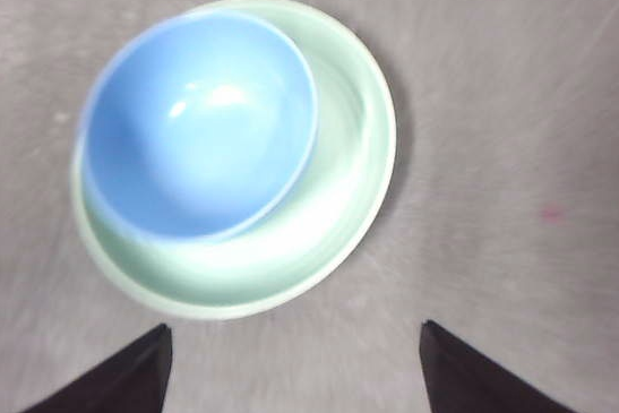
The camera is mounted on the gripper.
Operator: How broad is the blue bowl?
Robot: 14 cm.
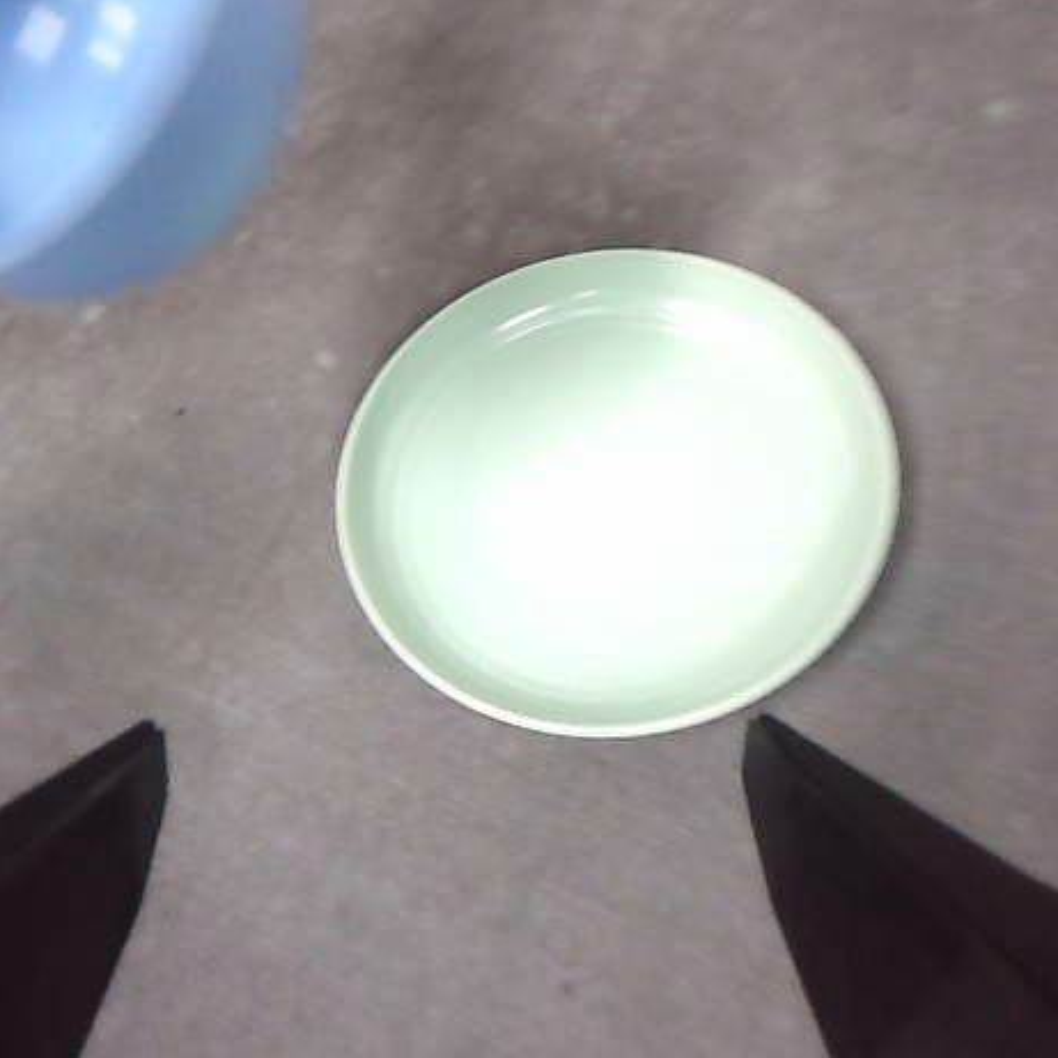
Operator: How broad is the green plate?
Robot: 20 cm.
